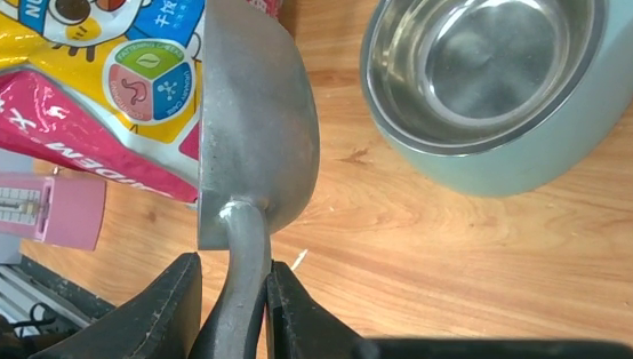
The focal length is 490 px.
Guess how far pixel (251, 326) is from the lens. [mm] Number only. 110
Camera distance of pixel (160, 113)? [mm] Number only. 335
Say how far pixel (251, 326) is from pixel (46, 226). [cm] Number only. 53.1
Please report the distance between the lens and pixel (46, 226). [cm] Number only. 54.3
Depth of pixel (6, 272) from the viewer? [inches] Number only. 29.2
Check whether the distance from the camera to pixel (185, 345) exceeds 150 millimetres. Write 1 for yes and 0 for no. 0
